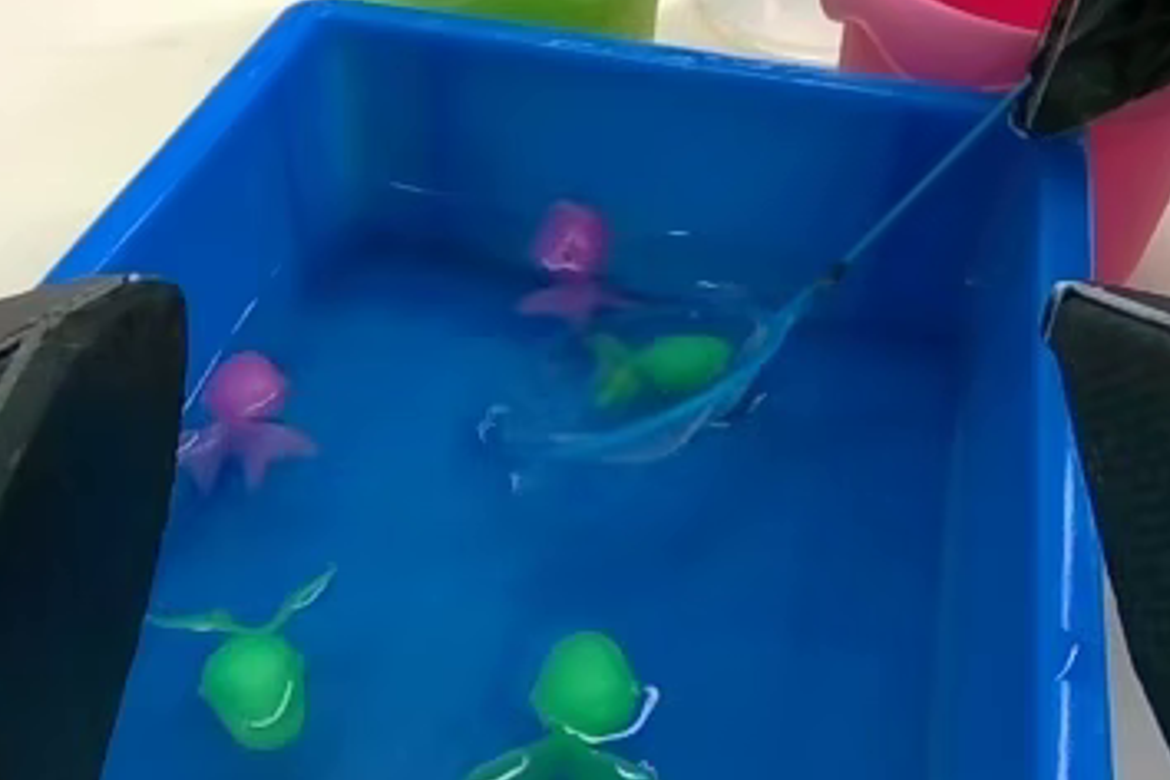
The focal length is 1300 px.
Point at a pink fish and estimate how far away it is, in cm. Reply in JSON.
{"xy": [242, 388], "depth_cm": 30.3}
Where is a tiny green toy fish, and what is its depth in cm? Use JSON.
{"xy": [589, 702], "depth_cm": 24.0}
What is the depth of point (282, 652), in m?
0.248
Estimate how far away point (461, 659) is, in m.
0.259
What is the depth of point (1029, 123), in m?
0.273
